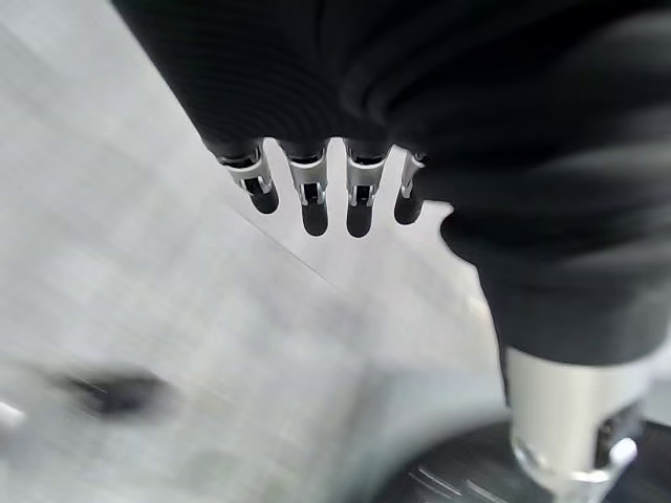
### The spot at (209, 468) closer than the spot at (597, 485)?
no

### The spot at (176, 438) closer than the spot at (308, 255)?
yes

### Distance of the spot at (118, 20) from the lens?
approximately 46.0 centimetres

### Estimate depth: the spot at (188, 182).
approximately 49.0 centimetres

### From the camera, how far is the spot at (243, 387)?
approximately 49.1 centimetres

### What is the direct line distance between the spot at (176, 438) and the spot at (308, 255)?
approximately 32.9 centimetres

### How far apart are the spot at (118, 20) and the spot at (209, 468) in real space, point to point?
approximately 64.1 centimetres

